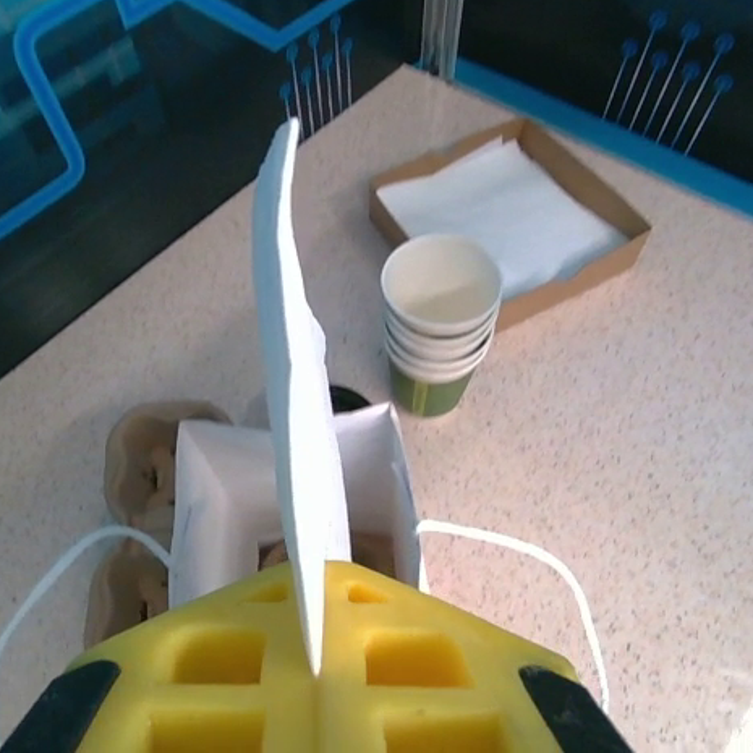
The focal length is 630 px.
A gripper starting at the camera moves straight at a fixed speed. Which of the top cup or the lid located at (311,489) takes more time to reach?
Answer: the top cup
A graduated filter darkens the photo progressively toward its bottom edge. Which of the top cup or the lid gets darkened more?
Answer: the lid
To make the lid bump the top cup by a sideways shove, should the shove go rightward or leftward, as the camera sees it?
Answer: rightward
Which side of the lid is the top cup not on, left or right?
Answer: left
